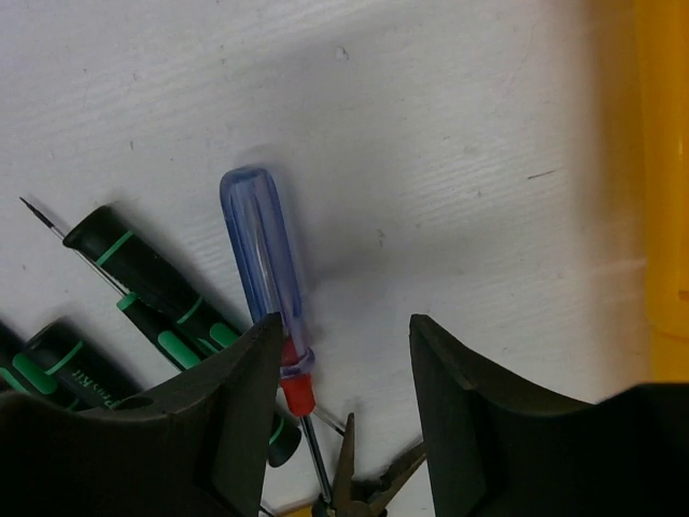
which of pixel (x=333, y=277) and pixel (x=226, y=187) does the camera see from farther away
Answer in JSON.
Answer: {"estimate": "pixel (x=333, y=277)"}
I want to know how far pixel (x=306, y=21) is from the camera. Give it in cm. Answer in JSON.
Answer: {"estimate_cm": 13.3}
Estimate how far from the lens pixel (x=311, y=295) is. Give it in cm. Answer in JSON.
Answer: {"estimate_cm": 17.1}
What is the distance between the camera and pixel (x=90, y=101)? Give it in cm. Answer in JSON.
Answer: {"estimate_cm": 14.1}
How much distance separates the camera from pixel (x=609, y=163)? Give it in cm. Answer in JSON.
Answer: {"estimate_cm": 15.3}
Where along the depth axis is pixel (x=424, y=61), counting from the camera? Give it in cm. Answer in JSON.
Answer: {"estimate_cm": 13.9}
